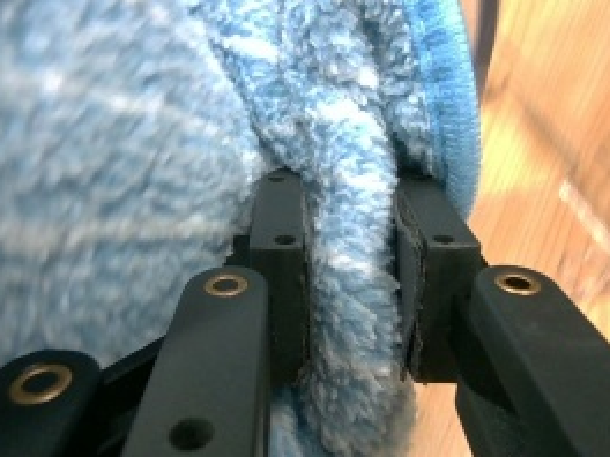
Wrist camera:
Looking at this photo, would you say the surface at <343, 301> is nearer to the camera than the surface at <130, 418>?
no
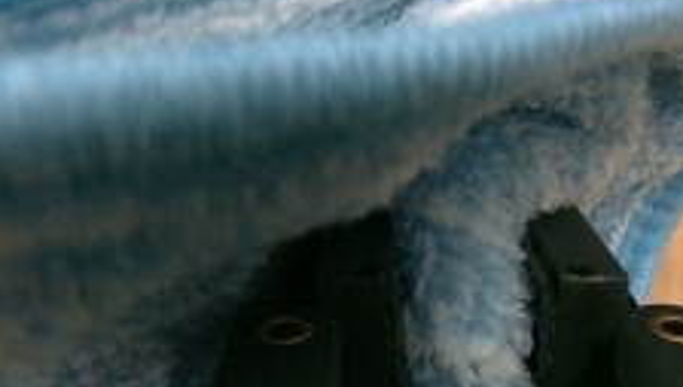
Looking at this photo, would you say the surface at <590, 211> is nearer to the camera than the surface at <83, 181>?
no
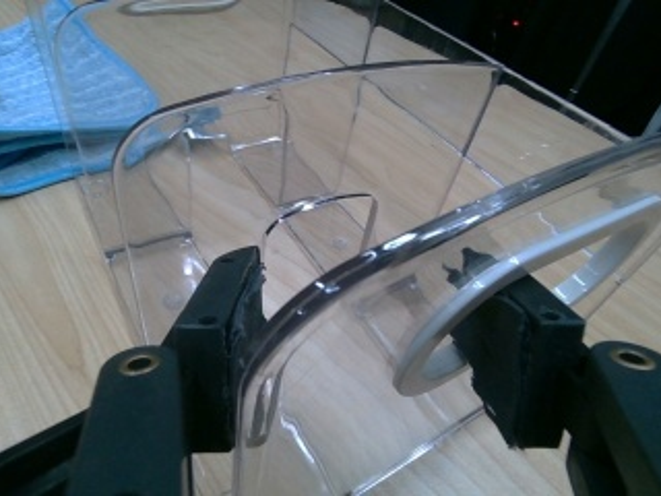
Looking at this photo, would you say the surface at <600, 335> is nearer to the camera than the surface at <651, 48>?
yes
